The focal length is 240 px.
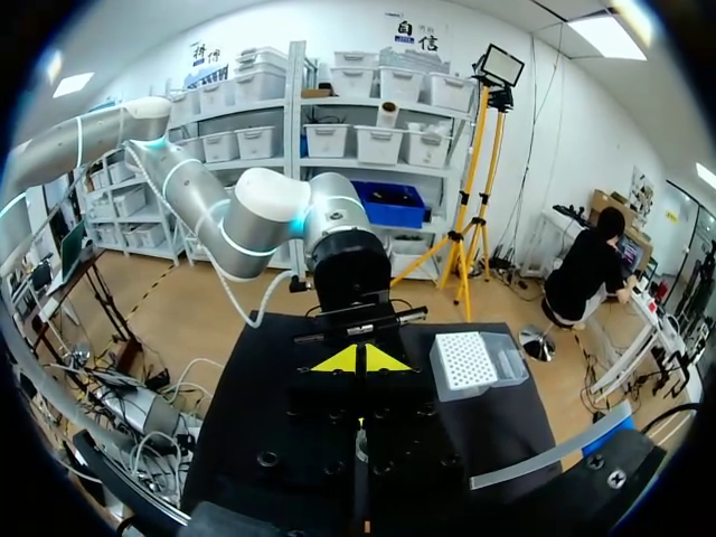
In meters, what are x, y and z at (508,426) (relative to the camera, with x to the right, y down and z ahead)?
(0.285, 0.322, 0.308)

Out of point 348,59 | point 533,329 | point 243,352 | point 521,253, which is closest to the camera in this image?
point 243,352

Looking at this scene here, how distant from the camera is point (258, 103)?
3.914ft

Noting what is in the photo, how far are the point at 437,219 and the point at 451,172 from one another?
0.390 m

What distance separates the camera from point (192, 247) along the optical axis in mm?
1778

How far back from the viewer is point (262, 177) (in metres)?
0.287

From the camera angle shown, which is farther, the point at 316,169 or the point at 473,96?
the point at 316,169

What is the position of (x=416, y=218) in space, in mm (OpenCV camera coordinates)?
(366, -288, 1548)

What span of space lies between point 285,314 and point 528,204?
8.226ft

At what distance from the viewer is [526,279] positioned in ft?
6.906

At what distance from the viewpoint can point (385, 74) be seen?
44.09 inches

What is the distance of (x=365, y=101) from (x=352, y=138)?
374 millimetres

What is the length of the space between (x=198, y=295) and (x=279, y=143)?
138.0cm

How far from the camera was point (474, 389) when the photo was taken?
1.177ft

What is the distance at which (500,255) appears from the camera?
2.304m

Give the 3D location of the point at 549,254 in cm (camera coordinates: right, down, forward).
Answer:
(221.5, -8.1, 214.5)

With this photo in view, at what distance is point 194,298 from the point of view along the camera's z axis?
156.6 centimetres

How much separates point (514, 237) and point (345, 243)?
2577mm

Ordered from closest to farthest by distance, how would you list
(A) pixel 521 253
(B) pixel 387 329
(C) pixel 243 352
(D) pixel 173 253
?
(B) pixel 387 329
(C) pixel 243 352
(D) pixel 173 253
(A) pixel 521 253

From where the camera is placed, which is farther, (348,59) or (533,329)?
(533,329)

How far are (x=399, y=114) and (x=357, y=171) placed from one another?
25.25 inches

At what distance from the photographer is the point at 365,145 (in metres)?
1.295
